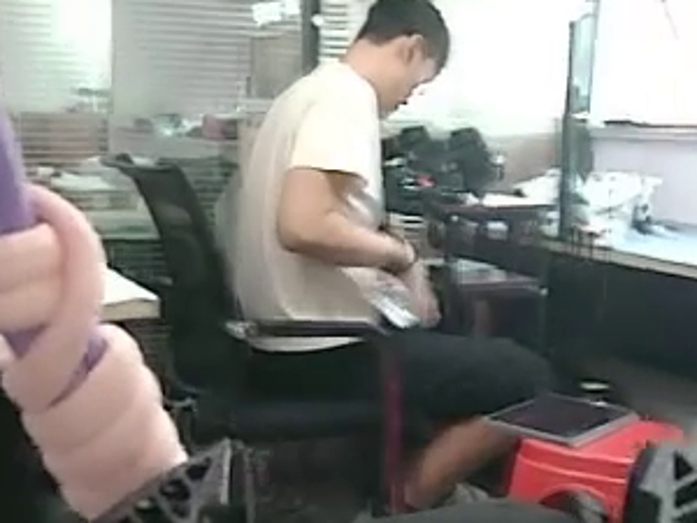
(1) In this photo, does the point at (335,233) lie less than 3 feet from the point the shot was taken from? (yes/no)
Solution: No.
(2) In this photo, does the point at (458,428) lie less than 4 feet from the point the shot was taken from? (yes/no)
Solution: No.
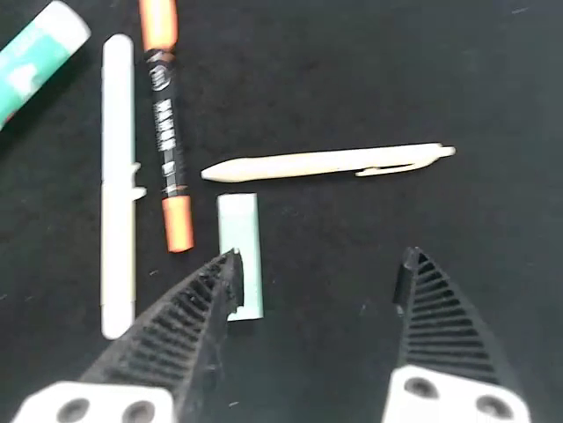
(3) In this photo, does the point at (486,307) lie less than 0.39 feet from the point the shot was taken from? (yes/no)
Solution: No.
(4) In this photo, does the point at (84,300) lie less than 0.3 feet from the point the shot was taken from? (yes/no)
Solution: No.
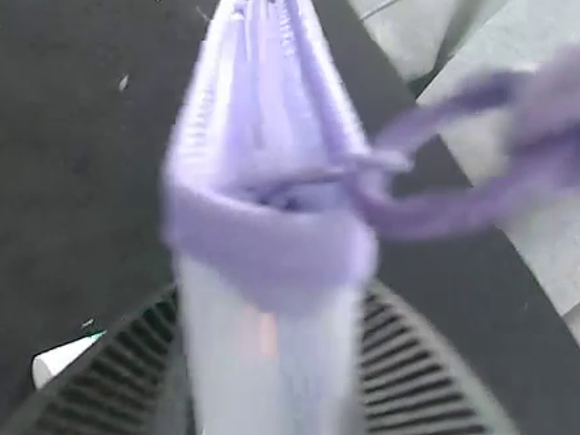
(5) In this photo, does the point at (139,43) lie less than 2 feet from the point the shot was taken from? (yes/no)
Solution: Yes.
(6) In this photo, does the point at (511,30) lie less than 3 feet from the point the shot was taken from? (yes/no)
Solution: Yes.
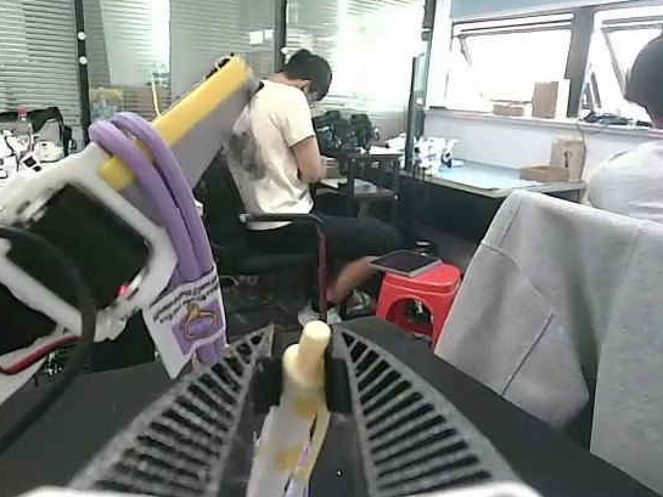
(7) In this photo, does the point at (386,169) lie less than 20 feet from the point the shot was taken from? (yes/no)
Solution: Yes.
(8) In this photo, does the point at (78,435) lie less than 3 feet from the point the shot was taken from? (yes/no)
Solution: Yes.
